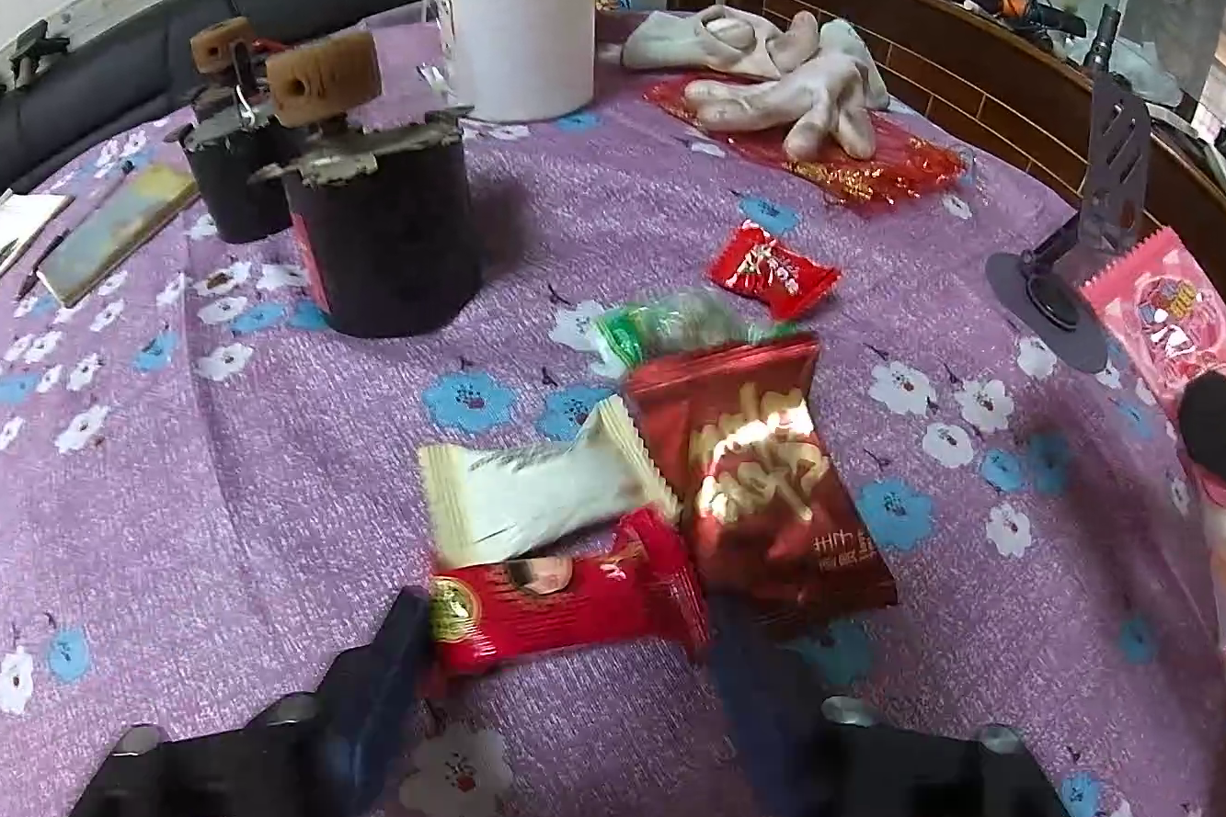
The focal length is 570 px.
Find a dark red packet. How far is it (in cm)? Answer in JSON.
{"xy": [772, 523], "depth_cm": 11.8}
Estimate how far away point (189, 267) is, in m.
0.207
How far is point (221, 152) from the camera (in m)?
0.178
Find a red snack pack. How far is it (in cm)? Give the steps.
Location: (511, 610)
Opposite edges: (431, 597), (697, 582)
Apparent span = √((697 − 431)² + (597 − 582)²) = 266 px
Physical span ≈ 5.5 cm
Distance = focal length × physical span ÷ apparent span = 570 × 5.5 ÷ 266 = 11.8 cm
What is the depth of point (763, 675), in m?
0.081
